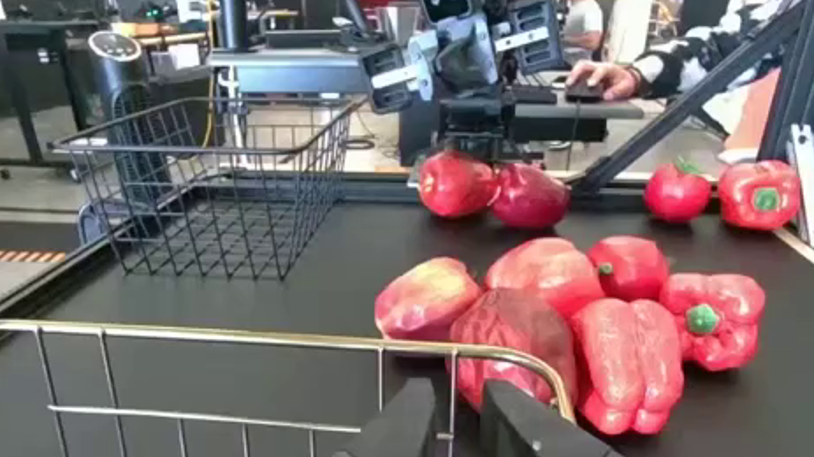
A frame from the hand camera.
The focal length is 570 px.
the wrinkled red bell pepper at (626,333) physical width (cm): 5.3
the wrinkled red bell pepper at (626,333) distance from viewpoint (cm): 33.4
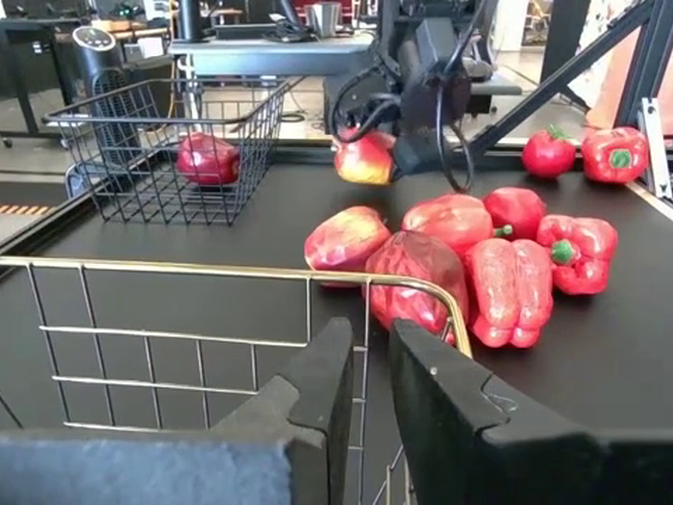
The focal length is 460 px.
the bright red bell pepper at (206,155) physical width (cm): 7.1
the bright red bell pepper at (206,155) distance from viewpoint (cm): 53.8
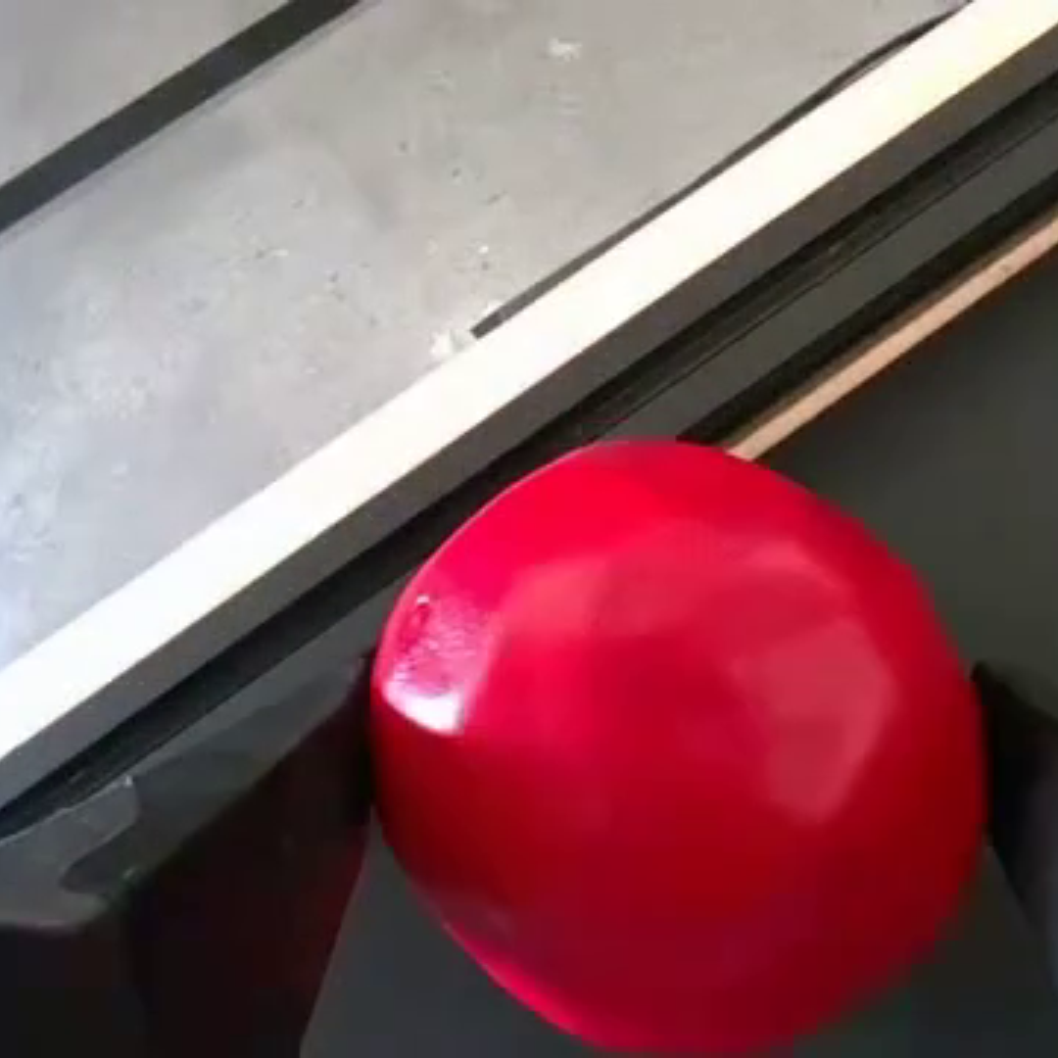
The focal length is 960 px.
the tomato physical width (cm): 5.8
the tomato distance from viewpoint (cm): 8.4
